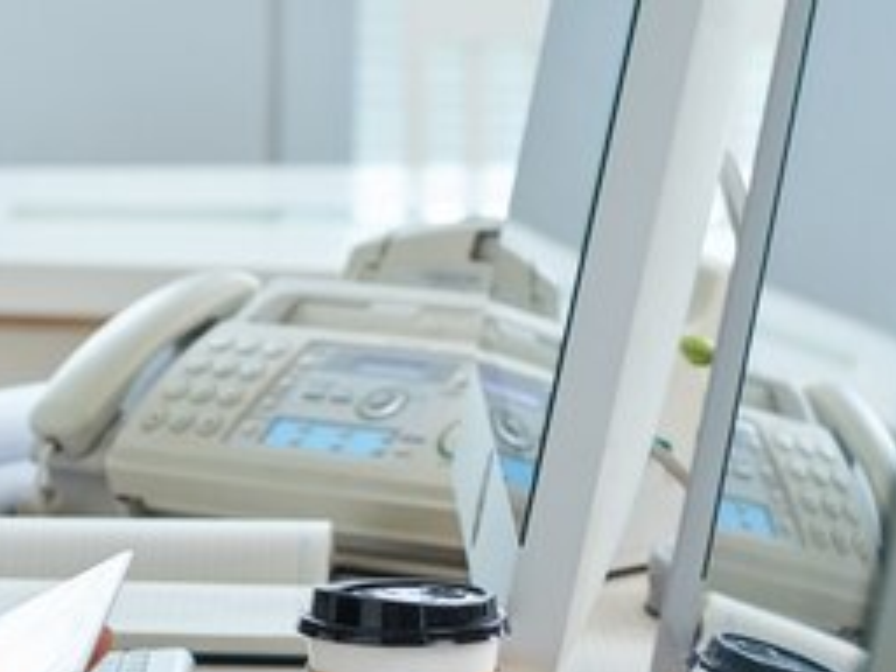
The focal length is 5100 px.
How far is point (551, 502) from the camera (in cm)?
219.4
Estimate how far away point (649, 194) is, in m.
2.13
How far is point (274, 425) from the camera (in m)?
2.84
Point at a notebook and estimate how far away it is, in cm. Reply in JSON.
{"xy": [155, 600], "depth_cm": 262.4}
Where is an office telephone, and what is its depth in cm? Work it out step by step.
Position in the image: (278, 411)
Edges: (33, 418), (551, 362)
Apparent size = sqrt((551 - 33)^2 + (418 - 362)^2) = 521 px
Real size: about 29.3 cm
Distance = focal length * real size / apparent size = 5100 * 29.3 / 521 = 286.8 cm
